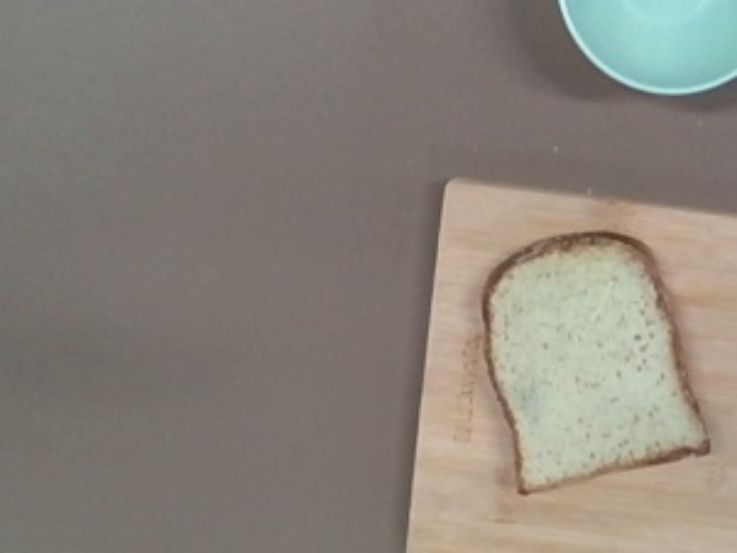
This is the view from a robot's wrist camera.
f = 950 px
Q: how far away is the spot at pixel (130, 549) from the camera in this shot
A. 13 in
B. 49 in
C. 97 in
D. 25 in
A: D
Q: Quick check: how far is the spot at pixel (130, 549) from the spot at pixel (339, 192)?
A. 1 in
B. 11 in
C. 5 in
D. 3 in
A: B
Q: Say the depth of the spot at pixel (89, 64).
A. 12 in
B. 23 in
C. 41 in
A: B
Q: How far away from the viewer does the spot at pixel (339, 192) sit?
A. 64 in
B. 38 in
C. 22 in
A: C
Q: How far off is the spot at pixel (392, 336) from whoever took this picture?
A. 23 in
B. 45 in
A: A
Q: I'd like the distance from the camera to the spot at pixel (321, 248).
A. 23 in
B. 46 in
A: A
